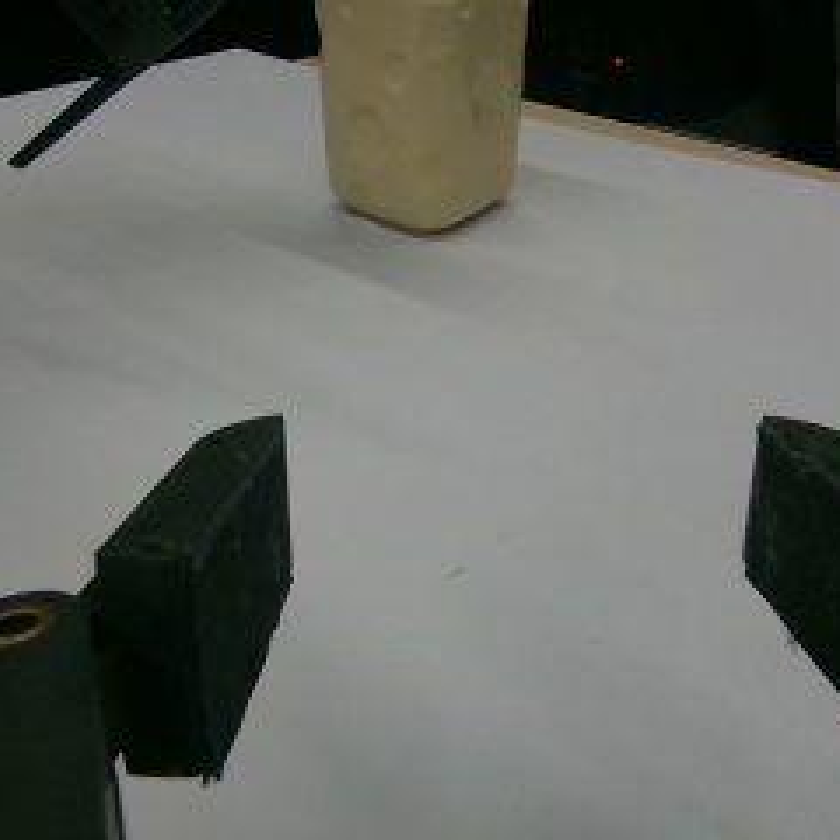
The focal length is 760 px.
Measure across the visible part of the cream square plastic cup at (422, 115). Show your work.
Real span ≈ 9.7 cm
Edge pixels: (323, 115), (519, 115)
Apparent span = 519 − 323 = 196 px
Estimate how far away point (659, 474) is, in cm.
24.7
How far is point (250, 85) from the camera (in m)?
0.60
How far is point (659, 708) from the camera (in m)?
0.18
